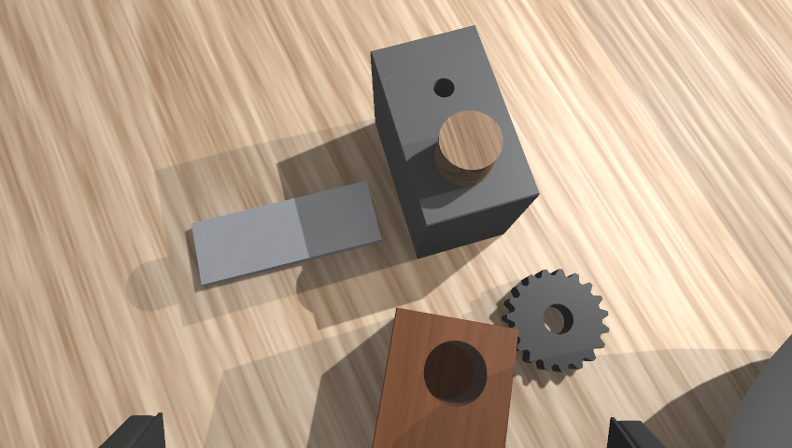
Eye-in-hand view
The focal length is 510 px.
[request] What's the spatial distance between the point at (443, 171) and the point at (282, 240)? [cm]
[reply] 10 cm
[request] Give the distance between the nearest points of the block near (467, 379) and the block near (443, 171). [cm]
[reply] 3 cm
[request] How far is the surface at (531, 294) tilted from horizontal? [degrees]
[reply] 0°
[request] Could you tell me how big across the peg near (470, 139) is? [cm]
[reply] 2 cm
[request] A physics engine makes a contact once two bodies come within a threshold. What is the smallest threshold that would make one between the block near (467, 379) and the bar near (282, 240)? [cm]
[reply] 4 cm
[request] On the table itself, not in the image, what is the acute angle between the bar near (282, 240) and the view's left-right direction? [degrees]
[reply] 15°
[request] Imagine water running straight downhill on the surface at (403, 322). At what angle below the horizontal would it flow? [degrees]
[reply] 0°
